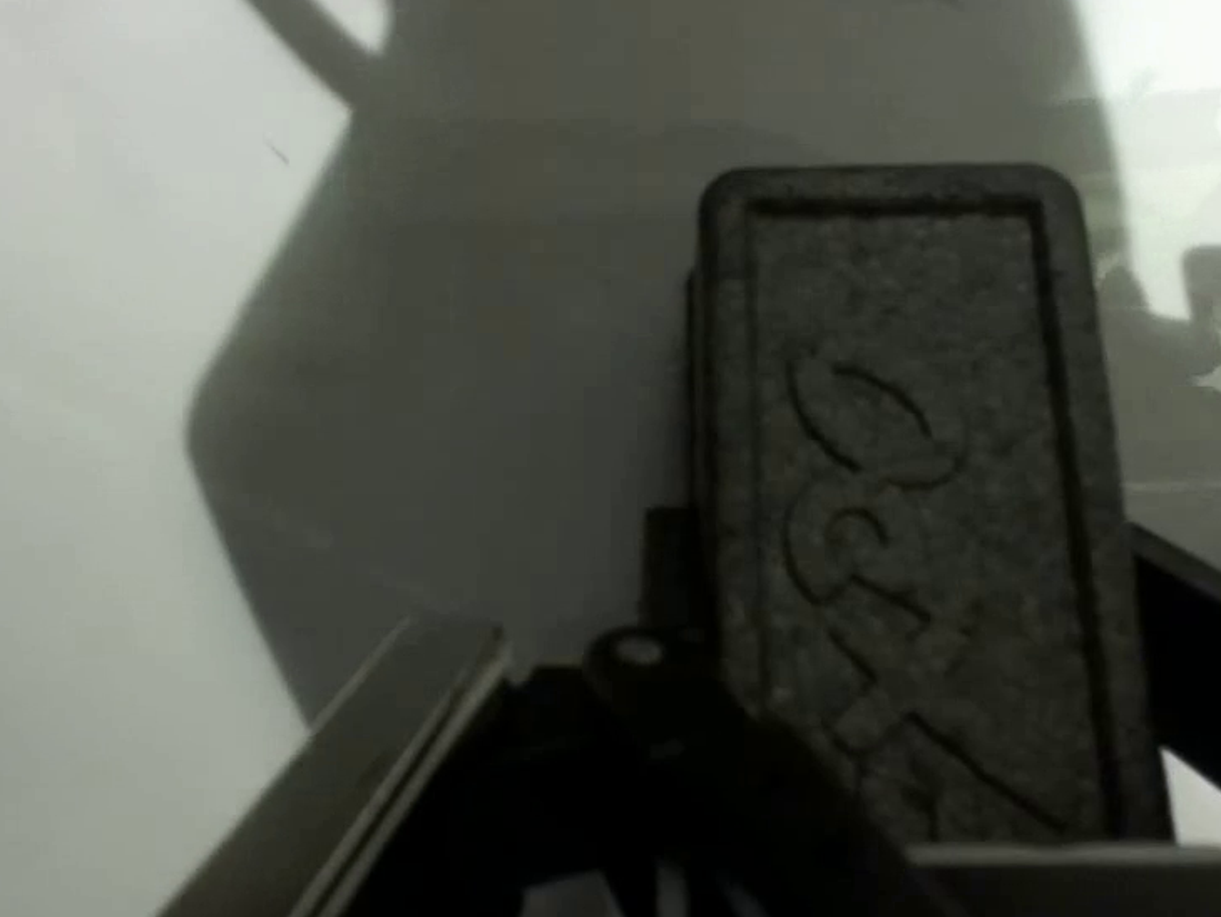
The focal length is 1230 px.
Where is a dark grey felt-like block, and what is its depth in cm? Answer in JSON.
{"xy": [902, 447], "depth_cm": 14.3}
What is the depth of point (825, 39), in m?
0.205
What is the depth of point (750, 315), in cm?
15.0
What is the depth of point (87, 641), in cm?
20.1
